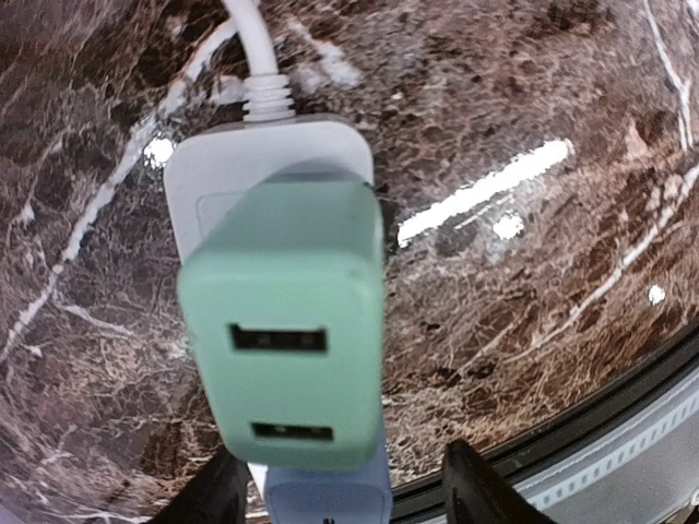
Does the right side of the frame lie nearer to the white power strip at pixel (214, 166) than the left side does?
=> no
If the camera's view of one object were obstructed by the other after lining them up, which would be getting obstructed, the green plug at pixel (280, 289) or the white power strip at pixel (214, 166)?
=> the white power strip
